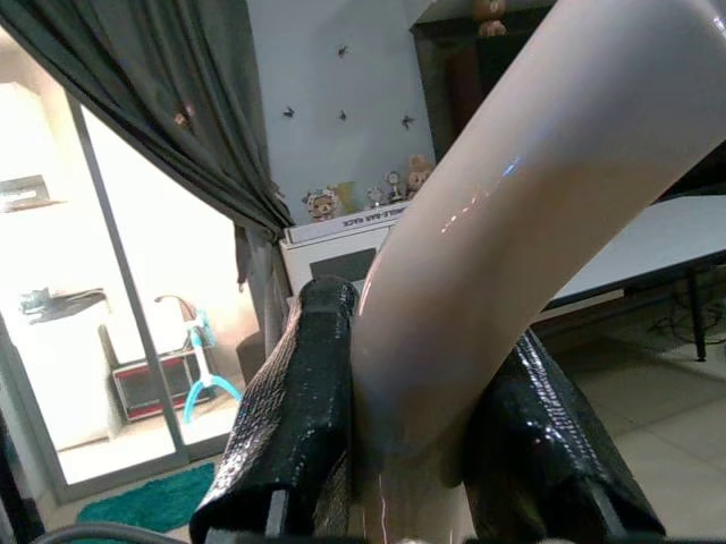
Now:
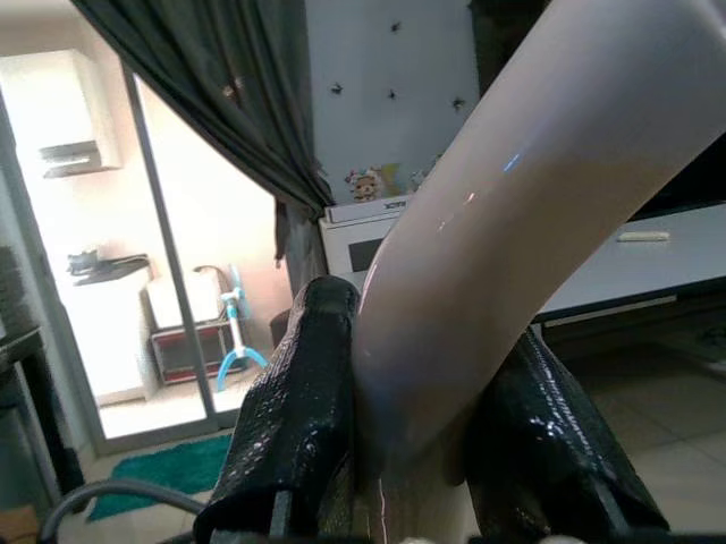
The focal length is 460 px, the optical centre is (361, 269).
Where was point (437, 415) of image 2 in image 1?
on the gripper
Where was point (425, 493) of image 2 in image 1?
on the gripper
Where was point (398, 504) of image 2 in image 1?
on the gripper
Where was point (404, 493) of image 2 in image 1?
on the gripper
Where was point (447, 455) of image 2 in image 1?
on the gripper
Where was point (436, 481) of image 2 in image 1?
on the gripper
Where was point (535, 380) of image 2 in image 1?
on the gripper
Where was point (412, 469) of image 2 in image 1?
on the gripper
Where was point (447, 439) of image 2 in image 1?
on the gripper
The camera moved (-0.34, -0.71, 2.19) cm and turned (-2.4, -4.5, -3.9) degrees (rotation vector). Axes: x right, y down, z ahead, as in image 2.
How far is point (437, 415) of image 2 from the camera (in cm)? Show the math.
Match in image 1: it moves with the camera, so can't triangulate
Estimated depth ≈ 6.4 cm
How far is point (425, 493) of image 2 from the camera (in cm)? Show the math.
Match in image 1: it moves with the camera, so can't triangulate
Estimated depth ≈ 7.0 cm
